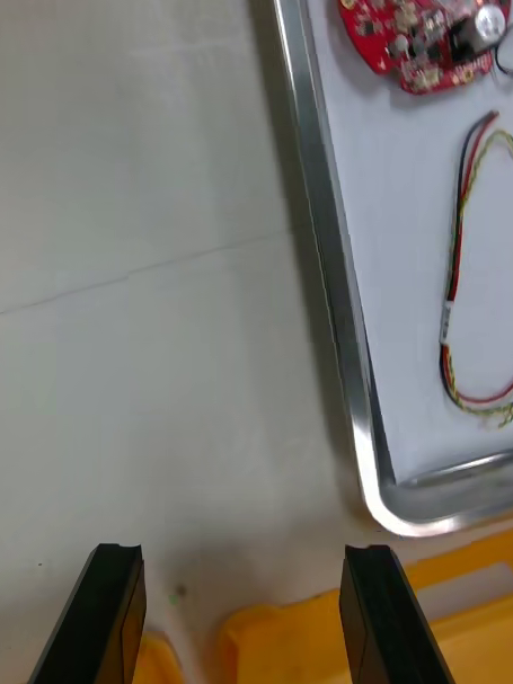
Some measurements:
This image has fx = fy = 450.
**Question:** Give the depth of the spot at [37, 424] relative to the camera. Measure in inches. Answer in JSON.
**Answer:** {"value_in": 9.3}

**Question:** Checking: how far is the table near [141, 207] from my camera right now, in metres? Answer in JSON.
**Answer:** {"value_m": 0.218}

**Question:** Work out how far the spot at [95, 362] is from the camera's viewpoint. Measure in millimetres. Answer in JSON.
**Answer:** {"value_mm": 233}

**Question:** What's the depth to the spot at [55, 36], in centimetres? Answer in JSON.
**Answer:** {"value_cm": 19.7}

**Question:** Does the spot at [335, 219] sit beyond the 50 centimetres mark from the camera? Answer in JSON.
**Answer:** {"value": false}

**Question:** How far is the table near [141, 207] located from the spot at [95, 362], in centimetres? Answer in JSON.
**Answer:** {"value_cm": 8.3}

